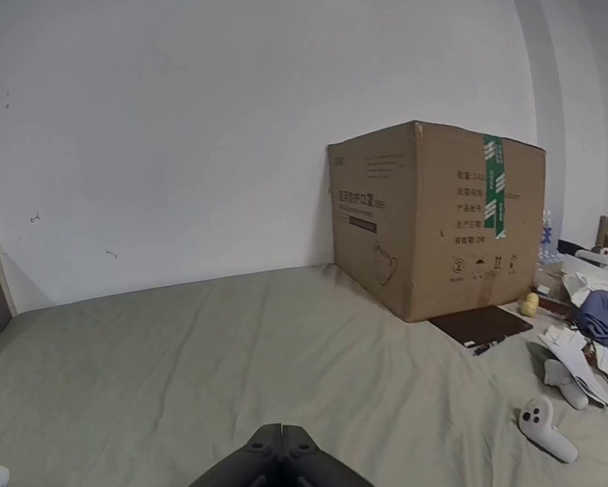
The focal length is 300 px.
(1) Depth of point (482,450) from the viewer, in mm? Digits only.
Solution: 317
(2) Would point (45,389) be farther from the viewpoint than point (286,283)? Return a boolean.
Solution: False
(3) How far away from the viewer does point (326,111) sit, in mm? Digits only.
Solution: 1191
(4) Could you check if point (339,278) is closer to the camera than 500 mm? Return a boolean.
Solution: False
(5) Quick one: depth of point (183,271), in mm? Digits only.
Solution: 1155
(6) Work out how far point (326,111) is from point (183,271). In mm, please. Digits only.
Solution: 881
